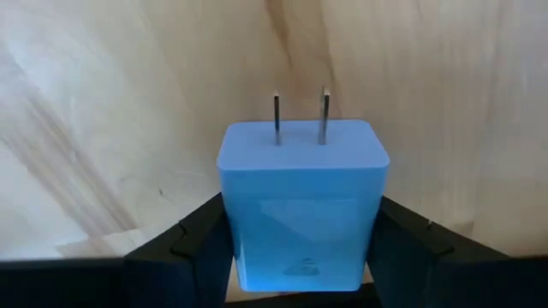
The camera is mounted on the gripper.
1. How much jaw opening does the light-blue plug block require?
1.7 inches
